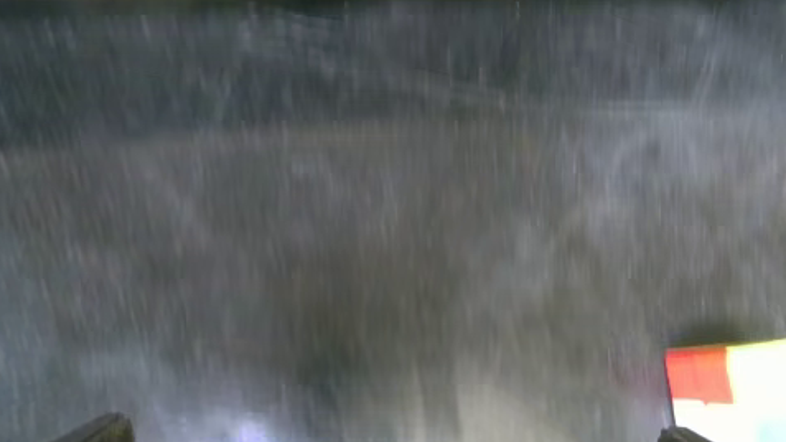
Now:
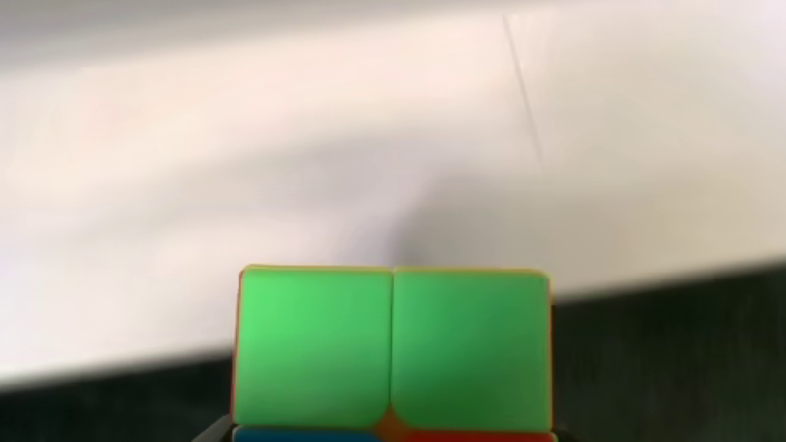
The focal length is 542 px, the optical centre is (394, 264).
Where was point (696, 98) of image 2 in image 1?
out of view
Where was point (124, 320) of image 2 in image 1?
out of view
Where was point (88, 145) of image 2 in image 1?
out of view
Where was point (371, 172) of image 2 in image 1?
out of view
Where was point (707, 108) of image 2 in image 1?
out of view
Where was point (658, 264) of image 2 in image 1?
out of view
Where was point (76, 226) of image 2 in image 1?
out of view
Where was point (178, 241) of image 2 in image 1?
out of view
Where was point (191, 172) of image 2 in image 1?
out of view
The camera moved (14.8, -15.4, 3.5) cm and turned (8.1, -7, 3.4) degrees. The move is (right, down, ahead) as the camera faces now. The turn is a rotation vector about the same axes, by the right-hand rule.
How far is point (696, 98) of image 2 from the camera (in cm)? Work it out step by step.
Same point in image 1: out of view, so can't triangulate
Estimated depth ≈ 24.7 cm
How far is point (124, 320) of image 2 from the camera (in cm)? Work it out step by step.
Same point in image 1: out of view, so can't triangulate
Estimated depth ≈ 20.7 cm
